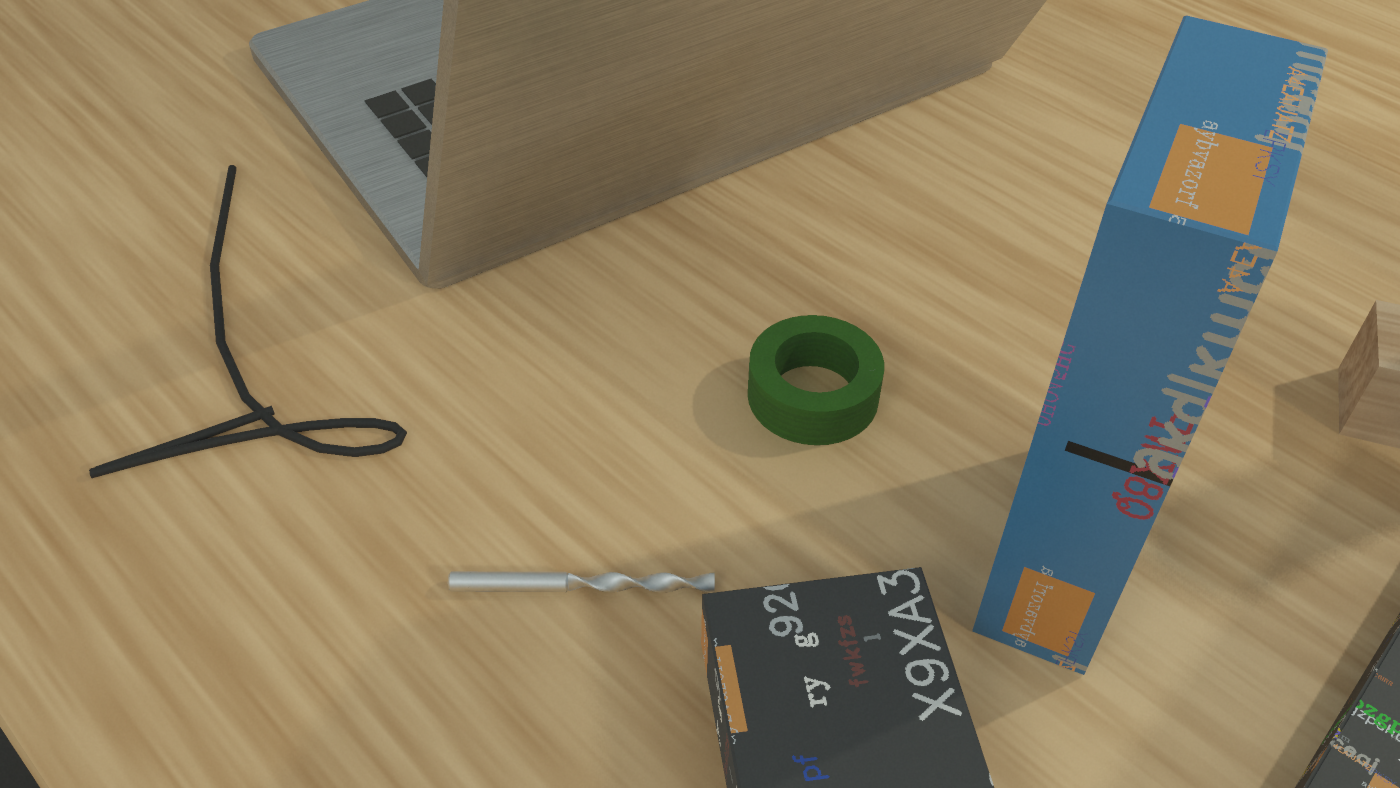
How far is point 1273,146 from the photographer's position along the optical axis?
300 mm

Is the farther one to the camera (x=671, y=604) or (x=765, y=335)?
(x=765, y=335)

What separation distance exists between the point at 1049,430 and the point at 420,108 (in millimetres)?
372

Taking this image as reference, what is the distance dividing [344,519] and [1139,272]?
0.285 meters

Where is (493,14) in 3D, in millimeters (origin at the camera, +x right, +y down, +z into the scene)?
(-61, -111, 368)

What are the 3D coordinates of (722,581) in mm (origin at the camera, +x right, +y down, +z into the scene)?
(8, 64, 431)

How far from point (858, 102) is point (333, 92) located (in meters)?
0.252

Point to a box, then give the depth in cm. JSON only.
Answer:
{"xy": [1151, 329], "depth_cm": 30.4}

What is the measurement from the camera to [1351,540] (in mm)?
446

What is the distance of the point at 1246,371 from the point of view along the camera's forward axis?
50.2 centimetres

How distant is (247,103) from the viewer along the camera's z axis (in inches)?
24.42

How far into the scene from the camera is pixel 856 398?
46.4cm

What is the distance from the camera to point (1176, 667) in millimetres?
410

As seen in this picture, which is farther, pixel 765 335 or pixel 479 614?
pixel 765 335

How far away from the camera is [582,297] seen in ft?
1.730

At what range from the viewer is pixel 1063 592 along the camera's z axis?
38.3cm

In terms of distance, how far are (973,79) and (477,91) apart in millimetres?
326

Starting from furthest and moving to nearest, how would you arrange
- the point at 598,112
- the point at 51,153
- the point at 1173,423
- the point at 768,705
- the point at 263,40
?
1. the point at 263,40
2. the point at 51,153
3. the point at 598,112
4. the point at 768,705
5. the point at 1173,423
